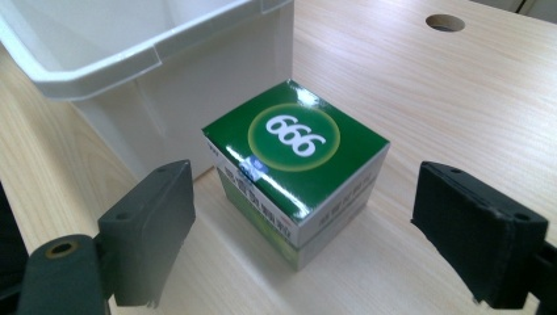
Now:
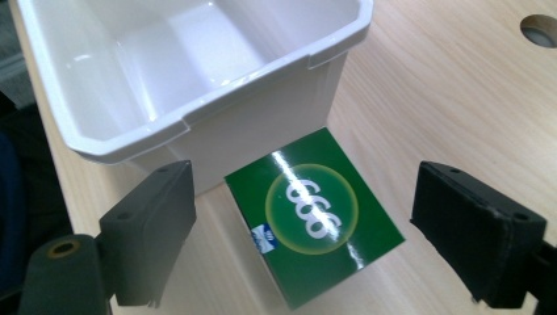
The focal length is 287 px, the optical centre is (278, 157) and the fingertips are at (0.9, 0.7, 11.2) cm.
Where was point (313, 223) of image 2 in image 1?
[299, 144]
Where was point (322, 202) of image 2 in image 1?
[303, 128]
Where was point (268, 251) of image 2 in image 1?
[259, 178]
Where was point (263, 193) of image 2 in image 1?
[244, 132]
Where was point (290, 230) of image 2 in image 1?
[278, 155]
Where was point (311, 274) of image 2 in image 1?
[309, 186]
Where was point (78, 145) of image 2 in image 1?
[44, 77]
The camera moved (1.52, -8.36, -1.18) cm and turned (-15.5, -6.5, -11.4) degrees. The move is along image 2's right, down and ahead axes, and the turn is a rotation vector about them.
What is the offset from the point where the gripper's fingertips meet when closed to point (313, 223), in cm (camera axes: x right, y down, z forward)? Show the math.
Match in image 1: (299, 144)
Lens distortion: small
With the camera's turn undone = (299, 144) rotated by (15.5, 6.5, 11.4) degrees = (344, 71)
Shift in y = 71 - 223 = -152 px
Pixels from centre = 71 - 157 = -86 px
Depth = (focal length · move down - pixels from centre · move ahead) / shift = (287 · (-8.36) - (-86) · (-1.18)) / (-152) = (-2399.32 - 101.48) / (-152) = -2500.8 / (-152) = 16.5 cm
Right of the camera = (x - centre x) · depth / focal length = (313 - 278) · 16.5 / 287 = 2.0 cm
Down from the camera = (y - centre y) · depth / focal length = (223 - 157) · 16.5 / 287 = 3.8 cm
Offset = (right, down, depth) - fingertips = (2.0, 3.8, 16.5) - (0.9, 0.7, 11.2) = (1.1, 3.1, 5.3) cm
Would closing now pinch that exact spot? no
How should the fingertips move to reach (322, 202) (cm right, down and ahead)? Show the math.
Match in image 1: (303, 128)
Lens distortion: small
With the camera's turn undone = (303, 128) rotated by (15.5, 6.5, 11.4) degrees = (353, 54)
Shift in y = 54 - 202 = -148 px
Pixels from centre = 54 - 157 = -103 px
Depth = (focal length · move down - pixels from centre · move ahead) / shift = (287 · (-8.36) - (-103) · (-1.18)) / (-148) = (-2399.32 - 121.54) / (-148) = -2520.86 / (-148) = 17.0 cm
Right of the camera = (x - centre x) · depth / focal length = (322 - 278) · 17.0 / 287 = 2.6 cm
Down from the camera = (y - centre y) · depth / focal length = (202 - 157) · 17.0 / 287 = 2.7 cm
Offset = (right, down, depth) - fingertips = (2.6, 2.7, 17.0) - (0.9, 0.7, 11.2) = (1.7, 2.0, 5.8) cm
Would closing now pinch that exact spot? no
